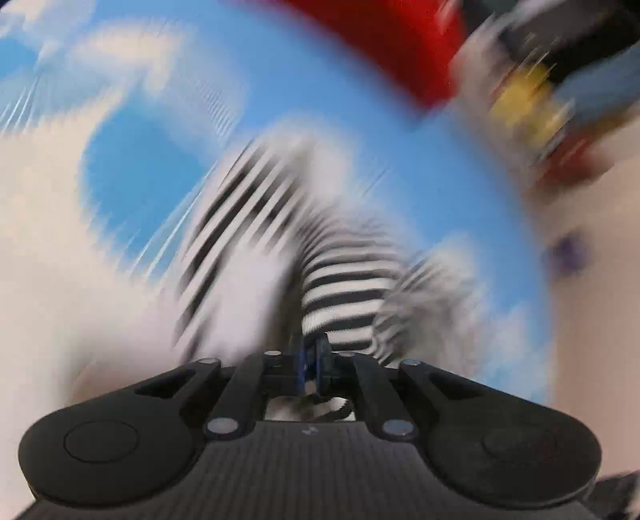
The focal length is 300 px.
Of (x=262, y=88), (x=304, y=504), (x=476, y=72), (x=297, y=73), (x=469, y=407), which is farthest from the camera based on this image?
(x=476, y=72)

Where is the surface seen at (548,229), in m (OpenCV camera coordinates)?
(1.046, -0.168, 1.004)

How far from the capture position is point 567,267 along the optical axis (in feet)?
3.470

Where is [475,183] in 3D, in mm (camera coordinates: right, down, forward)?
(409, -209, 642)

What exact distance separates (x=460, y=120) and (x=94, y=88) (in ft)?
3.143

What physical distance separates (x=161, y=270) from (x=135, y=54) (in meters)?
0.286

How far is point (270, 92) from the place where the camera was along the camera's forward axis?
34.7 centimetres

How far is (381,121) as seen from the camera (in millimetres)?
480

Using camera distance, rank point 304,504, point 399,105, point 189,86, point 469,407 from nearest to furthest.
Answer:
1. point 304,504
2. point 469,407
3. point 189,86
4. point 399,105

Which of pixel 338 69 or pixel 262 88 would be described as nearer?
pixel 262 88

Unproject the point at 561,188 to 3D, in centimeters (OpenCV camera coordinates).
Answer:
(123.9, -39.4, 105.3)

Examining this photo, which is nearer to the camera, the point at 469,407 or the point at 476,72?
the point at 469,407

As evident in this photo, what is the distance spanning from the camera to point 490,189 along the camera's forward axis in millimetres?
695

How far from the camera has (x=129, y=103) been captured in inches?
9.05

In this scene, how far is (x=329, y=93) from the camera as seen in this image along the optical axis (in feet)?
1.388

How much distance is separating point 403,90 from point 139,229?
2.046 feet

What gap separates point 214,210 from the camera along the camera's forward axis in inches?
9.95

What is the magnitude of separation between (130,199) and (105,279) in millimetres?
72

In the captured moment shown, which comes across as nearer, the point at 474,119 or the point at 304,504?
the point at 304,504

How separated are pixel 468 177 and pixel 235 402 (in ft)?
2.397

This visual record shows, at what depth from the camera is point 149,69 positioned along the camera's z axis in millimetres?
253

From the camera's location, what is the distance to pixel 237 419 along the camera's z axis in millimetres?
62

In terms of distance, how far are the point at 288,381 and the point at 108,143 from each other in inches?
10.36
